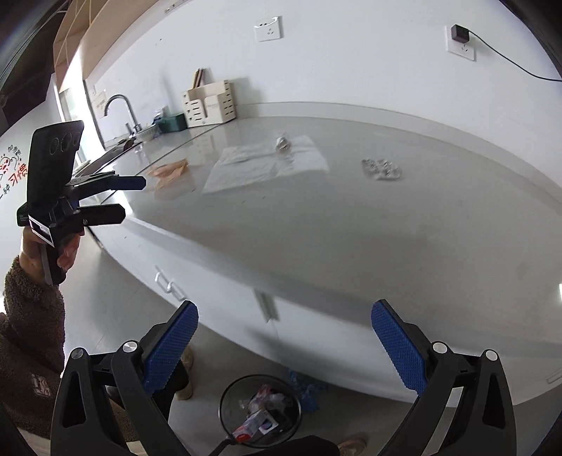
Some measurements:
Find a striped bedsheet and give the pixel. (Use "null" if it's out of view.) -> null
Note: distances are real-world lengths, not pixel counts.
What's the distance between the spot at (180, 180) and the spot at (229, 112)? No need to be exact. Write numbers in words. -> nineteen inches
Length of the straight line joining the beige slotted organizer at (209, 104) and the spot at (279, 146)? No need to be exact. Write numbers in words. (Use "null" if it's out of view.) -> eighteen inches
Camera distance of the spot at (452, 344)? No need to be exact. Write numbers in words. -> five inches
